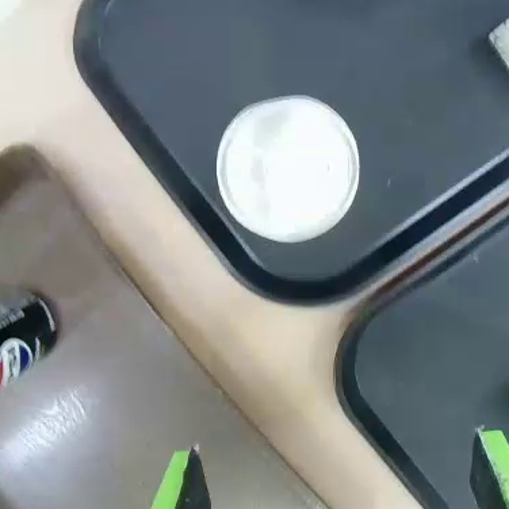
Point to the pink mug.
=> not in view
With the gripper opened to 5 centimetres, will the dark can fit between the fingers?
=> no
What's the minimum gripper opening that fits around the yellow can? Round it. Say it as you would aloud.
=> not in the image
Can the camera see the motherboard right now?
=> no
